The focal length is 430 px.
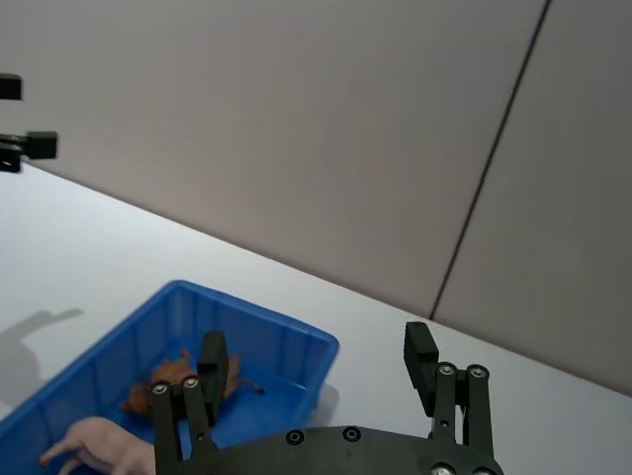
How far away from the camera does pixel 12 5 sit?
59.6 centimetres

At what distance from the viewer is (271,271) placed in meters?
0.563

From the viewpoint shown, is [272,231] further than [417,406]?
Yes

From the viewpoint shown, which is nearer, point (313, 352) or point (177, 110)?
point (313, 352)

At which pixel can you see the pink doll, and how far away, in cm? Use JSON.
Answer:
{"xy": [95, 448], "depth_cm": 29.4}

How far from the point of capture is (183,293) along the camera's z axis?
40.7 centimetres

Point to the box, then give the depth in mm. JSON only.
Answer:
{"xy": [263, 311], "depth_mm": 397}

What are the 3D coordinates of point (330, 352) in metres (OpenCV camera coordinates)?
(0.012, 0.098, 0.363)

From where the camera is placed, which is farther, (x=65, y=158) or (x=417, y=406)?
(x=65, y=158)

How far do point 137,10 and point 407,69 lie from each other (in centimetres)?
35.0

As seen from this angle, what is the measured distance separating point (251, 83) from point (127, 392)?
361 millimetres

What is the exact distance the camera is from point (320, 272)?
586mm

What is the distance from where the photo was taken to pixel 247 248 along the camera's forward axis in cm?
61.7

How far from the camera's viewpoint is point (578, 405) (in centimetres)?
44.5

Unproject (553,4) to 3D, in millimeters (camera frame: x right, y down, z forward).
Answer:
(204, -200, 365)

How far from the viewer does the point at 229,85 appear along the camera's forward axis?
20.46 inches

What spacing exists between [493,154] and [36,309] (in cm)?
51.9

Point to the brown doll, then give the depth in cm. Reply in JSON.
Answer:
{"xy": [169, 371], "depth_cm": 36.7}

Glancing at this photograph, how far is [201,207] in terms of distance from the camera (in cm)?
62.2

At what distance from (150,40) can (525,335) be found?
0.590 m
